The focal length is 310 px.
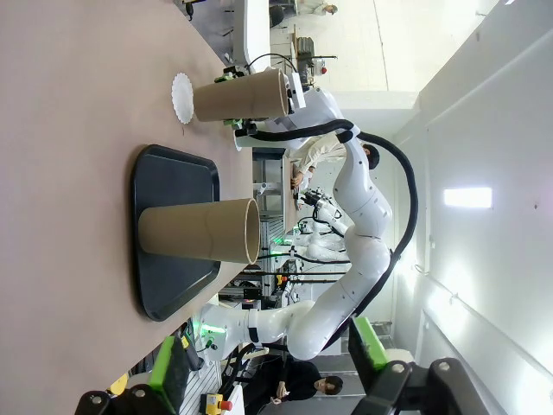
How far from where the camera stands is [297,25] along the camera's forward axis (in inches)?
154.08

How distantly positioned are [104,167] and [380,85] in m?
4.242

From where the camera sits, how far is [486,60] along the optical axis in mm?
2166

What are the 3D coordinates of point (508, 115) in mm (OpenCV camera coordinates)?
(1987, -825, 1998)

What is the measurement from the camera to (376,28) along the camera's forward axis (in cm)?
368.8

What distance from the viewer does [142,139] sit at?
0.413 m

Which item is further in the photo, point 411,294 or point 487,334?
point 411,294

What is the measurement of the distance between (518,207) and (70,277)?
2.746 m

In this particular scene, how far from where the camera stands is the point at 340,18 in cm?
374.6

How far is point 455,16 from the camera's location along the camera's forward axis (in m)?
3.247

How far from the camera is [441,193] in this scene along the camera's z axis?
3.352m

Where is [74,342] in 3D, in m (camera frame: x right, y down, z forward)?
(-0.208, 0.136, 0.268)

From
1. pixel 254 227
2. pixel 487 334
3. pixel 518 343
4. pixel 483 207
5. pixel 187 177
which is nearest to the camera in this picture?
pixel 254 227

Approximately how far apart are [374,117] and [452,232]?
1921mm

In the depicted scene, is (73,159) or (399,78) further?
(399,78)

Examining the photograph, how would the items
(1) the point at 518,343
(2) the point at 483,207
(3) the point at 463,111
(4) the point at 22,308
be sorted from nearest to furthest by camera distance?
(4) the point at 22,308
(1) the point at 518,343
(2) the point at 483,207
(3) the point at 463,111

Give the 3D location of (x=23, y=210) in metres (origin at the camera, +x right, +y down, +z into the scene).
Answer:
(-0.215, -0.003, 0.214)

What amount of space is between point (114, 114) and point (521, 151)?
267.3 centimetres

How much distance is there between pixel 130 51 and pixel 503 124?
2.840 meters

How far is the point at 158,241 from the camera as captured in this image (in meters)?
0.389

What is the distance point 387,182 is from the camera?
4.682 meters

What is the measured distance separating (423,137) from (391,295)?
8.160ft

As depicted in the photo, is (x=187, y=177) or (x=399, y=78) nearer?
(x=187, y=177)
